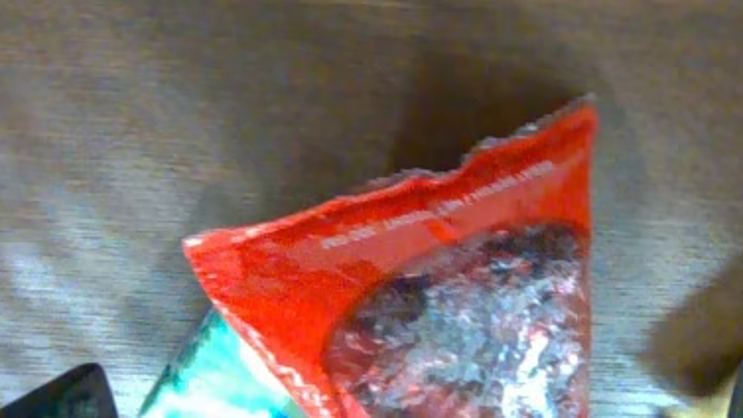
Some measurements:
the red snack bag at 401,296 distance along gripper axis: 5.5 cm
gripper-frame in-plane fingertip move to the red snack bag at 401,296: Left by 0.6 cm / down by 2.3 cm
